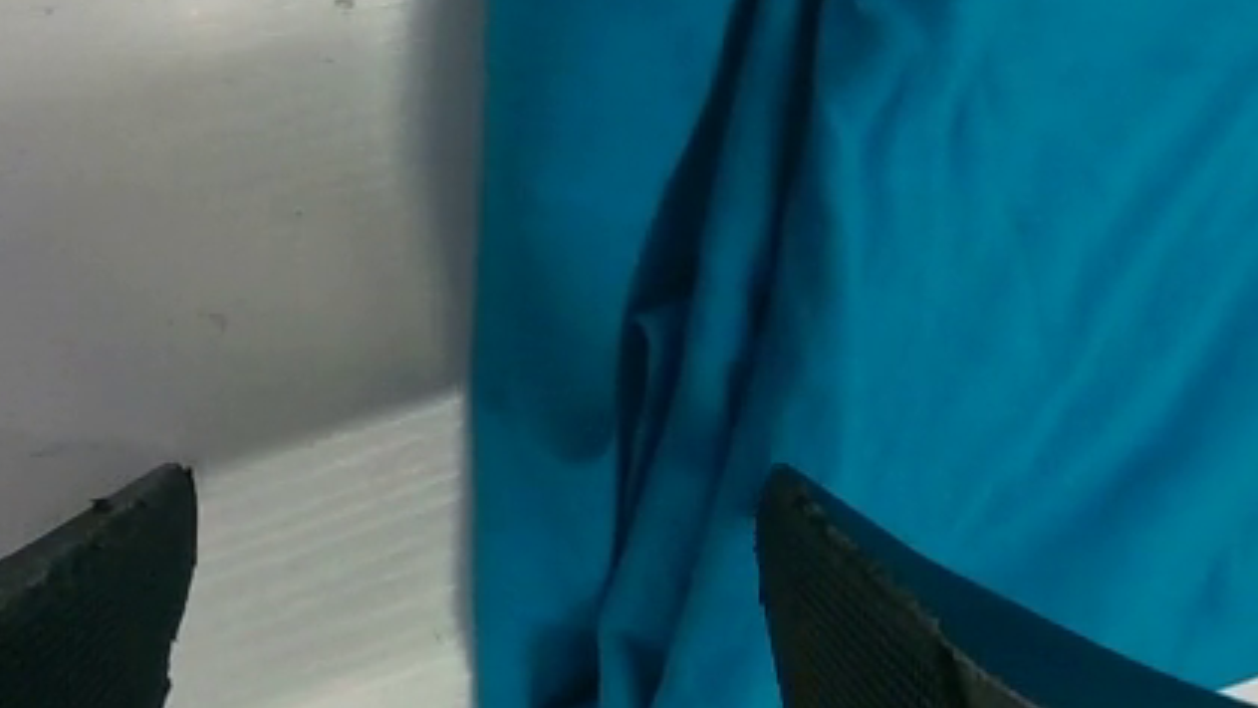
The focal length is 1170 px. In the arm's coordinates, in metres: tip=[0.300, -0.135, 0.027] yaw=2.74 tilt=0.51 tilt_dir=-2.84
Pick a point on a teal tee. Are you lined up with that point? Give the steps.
Teal tee: pixel (1047, 159)
Where the gripper would land: (413, 459)
Offset right in the image ≈ 0.089 m
Offset up in the image ≈ 0.038 m
Image right, in the arm's axes = (cos(yaw), sin(yaw)) = (cos(2.74), sin(2.74)) = (-0.920, 0.391)
Image up, in the arm's axes = (-sin(yaw), cos(yaw)) = (-0.391, -0.920)
Move = offset right * image right + offset up * image up = 0.089 * (-0.920, 0.391) + 0.038 * (-0.391, -0.920) = (-0.097, 0.000) m
Target = tip + move = (0.300, -0.135) + (-0.097, 0.000) = (0.203, -0.135) m
Length of the move = sqrt((-0.097)^2 + 0.000^2) = 0.097 m
Lined up (within 0.02 m)? 0.097 >= 0.02, so no
